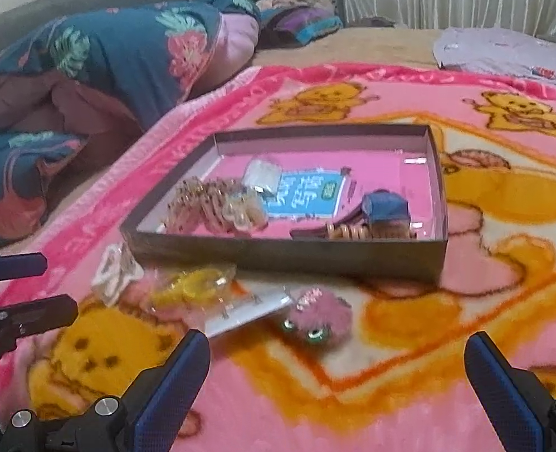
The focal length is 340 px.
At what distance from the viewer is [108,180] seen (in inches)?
20.94

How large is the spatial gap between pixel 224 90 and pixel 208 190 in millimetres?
460

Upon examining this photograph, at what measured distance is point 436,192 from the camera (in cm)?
29.6

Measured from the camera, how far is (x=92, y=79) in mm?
528

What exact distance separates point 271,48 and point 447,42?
2.321 ft

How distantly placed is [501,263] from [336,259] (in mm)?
139

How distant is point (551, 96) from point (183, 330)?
778mm

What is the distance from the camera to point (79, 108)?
60.5cm

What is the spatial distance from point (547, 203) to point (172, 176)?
434 mm

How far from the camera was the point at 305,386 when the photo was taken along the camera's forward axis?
194 millimetres

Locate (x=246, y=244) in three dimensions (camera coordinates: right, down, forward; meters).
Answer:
(-0.025, 0.014, 0.269)

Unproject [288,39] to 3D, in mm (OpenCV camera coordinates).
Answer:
(17, -754, 1243)

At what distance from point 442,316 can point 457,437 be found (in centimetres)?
9.1

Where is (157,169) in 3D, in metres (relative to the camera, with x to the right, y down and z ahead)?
(-0.197, -0.092, 0.527)

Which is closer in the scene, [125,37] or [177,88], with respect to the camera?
[125,37]

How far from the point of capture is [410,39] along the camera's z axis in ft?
3.721

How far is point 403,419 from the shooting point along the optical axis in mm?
161

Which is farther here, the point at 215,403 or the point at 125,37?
the point at 125,37

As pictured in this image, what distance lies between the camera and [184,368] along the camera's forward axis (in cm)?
9.5

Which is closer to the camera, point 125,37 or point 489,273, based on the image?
point 489,273

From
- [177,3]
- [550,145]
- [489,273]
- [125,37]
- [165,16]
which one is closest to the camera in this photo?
[489,273]

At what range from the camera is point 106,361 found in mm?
237

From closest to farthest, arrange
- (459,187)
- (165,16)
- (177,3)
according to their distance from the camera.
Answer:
1. (459,187)
2. (165,16)
3. (177,3)
